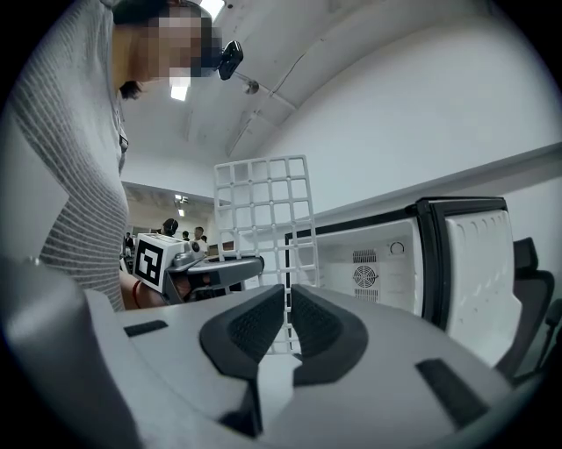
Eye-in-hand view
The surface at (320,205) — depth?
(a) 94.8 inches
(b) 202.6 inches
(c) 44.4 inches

(c) 44.4 inches

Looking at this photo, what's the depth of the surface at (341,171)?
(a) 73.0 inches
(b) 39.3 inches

(b) 39.3 inches

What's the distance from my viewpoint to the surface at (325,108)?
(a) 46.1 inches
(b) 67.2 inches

(a) 46.1 inches

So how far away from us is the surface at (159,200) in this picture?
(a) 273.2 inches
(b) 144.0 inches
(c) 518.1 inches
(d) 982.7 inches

(b) 144.0 inches

